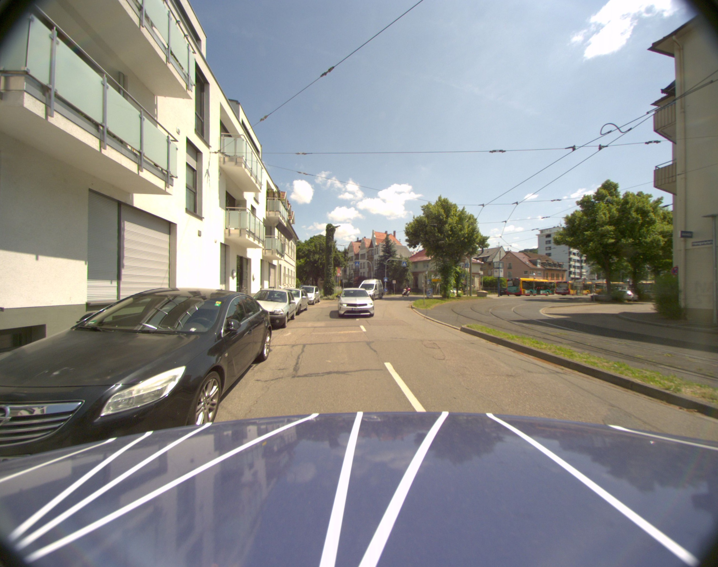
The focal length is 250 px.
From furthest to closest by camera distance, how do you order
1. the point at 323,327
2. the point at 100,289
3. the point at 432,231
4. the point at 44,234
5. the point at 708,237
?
the point at 432,231 → the point at 708,237 → the point at 323,327 → the point at 100,289 → the point at 44,234

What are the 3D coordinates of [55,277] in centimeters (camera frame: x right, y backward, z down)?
(-553, -457, -17)

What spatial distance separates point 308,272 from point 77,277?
5196 cm

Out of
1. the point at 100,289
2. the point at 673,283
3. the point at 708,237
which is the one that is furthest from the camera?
the point at 673,283

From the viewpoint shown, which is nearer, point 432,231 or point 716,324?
point 716,324

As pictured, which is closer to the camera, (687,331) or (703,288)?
(687,331)

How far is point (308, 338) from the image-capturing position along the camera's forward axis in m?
8.22

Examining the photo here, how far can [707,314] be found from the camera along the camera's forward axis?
430 inches

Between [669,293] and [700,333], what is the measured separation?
10.5 ft

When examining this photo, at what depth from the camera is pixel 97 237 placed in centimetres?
559

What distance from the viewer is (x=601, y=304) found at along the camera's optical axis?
88.9 ft

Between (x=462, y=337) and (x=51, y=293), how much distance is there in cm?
997

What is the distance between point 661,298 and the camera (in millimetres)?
12189

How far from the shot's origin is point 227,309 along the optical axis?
12.6ft

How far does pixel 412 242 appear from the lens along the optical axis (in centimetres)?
3023

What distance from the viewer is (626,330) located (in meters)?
10.6

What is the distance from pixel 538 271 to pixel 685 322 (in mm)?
72723

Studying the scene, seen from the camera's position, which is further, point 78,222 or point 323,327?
point 323,327

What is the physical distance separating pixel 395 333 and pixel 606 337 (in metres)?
7.10

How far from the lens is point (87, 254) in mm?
5352

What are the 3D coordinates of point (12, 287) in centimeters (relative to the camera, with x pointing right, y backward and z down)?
(-547, -396, 2)

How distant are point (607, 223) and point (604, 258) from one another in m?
4.97

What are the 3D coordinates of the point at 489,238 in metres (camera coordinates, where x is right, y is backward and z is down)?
(15.24, -29.75, -5.59)
